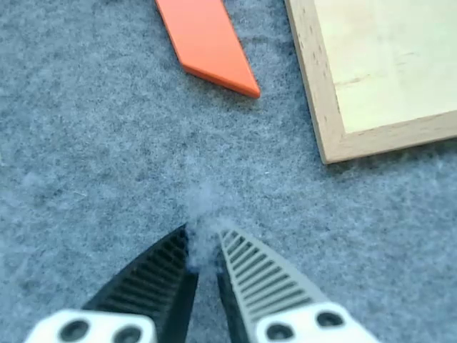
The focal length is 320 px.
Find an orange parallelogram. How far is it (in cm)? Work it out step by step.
Location: (208, 49)
Endpoints: (179, 60), (236, 36)
Span in pixels = √((236 - 179)² + (60 - 36)²) = 62 px
Physical span ≈ 2.4 cm
Distance = focal length · physical span / span in pixels = 320 · 2.4 / 62 = 12.4 cm
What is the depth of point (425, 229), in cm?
12.1
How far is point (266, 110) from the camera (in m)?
0.133
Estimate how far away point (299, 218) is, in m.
0.127
